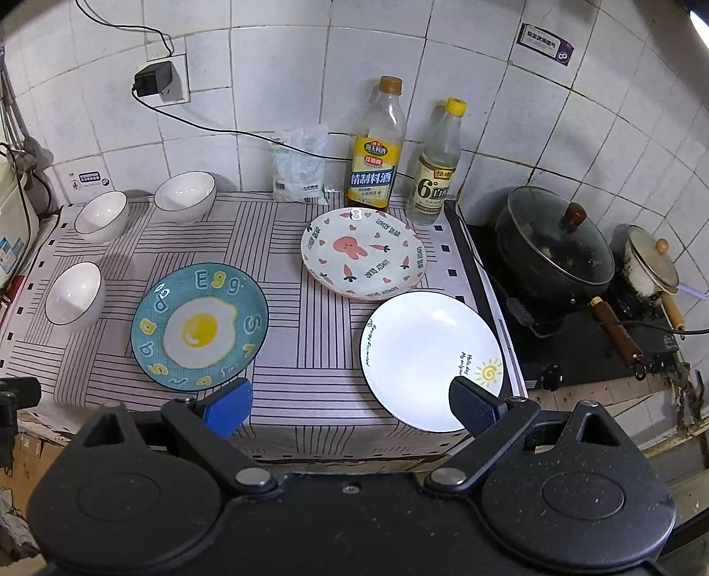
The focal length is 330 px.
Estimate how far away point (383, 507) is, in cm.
5.0
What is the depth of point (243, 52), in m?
0.37
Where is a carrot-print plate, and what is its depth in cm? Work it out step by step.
Location: (363, 253)
Endpoints: (301, 250), (425, 257)
Span in pixels = sqrt((425 - 301)**2 + (257 - 250)**2) = 124 px
Real span ~ 19.4 cm
Depth = focal length * real span / span in pixels = 330 * 19.4 / 124 = 51.6 cm
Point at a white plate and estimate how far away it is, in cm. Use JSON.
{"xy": [422, 339], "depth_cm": 43.7}
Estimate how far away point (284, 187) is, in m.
0.54
